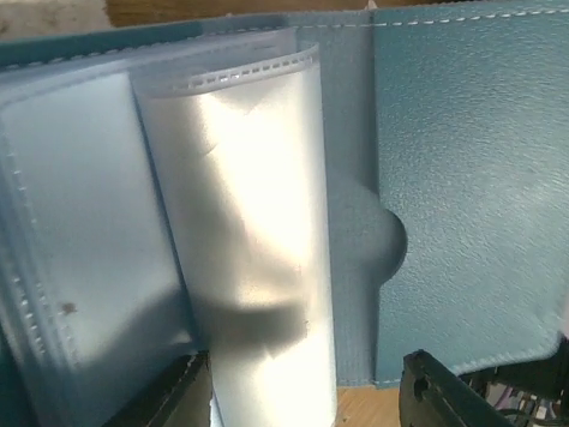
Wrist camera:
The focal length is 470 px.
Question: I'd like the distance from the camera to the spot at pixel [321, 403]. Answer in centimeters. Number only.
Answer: 11.6

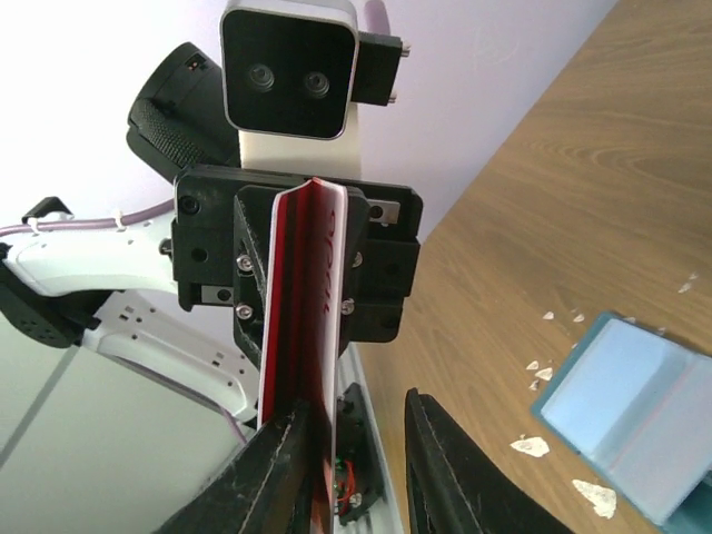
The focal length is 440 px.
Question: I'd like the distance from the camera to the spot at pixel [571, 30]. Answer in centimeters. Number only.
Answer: 69.7

